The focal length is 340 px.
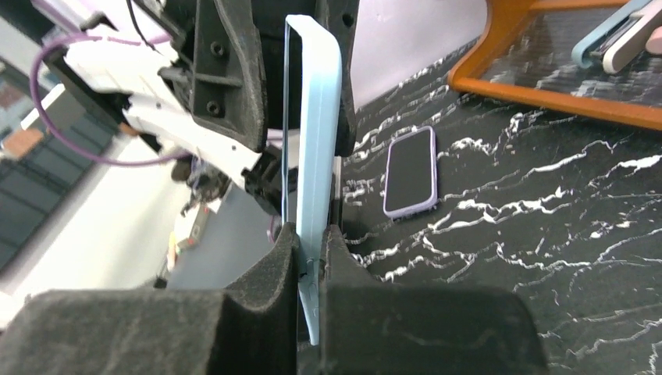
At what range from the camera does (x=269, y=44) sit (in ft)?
0.610

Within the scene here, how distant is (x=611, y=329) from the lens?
0.253 meters

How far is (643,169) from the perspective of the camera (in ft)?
1.001

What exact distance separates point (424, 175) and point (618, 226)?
0.712ft

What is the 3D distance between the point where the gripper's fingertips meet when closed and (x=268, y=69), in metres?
0.098

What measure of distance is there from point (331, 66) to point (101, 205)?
2494 millimetres

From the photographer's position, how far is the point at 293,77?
0.639 feet

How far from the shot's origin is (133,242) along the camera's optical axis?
2.146m

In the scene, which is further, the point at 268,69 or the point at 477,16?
the point at 477,16

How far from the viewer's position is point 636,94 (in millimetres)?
344

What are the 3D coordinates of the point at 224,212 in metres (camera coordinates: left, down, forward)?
(0.265, 0.052, 0.835)

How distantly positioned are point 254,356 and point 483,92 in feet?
1.663

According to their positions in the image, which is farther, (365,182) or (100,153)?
(100,153)

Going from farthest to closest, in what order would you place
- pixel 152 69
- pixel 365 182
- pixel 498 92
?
pixel 365 182
pixel 498 92
pixel 152 69

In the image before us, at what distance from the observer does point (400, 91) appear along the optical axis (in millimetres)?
655

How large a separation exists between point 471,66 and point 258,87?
1.576ft

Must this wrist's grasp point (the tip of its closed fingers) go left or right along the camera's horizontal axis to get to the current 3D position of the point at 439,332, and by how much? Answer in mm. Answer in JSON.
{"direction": "right", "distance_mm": 18}

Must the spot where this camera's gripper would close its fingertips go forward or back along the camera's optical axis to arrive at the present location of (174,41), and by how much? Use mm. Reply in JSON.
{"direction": "forward", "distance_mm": 118}

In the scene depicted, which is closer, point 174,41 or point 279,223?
point 174,41

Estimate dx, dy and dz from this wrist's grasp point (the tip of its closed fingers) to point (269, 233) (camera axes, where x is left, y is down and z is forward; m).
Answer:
(0.107, 0.060, 0.478)

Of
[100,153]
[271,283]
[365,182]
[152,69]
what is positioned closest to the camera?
[271,283]

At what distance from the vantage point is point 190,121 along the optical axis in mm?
475

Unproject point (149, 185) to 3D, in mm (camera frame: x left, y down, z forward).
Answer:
(1241, -37, 2293)

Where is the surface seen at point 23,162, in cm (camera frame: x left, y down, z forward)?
(179.6, -16.3, 194.8)

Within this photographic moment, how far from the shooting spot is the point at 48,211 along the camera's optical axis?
195.8 cm

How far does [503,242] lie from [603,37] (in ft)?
0.845

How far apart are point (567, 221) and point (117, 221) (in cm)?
242.3
